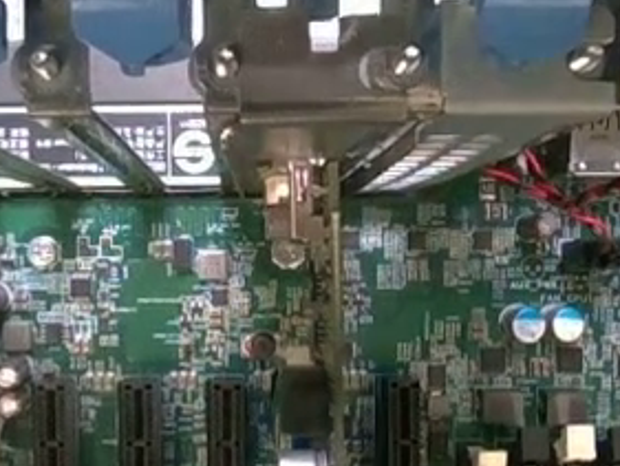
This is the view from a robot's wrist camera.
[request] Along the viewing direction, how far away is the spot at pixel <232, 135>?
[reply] 0.117 metres.
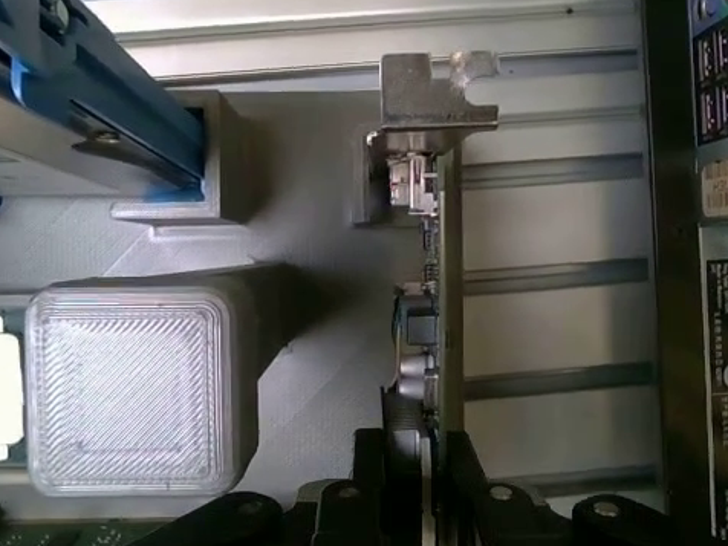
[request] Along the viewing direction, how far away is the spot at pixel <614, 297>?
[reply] 0.224 metres.
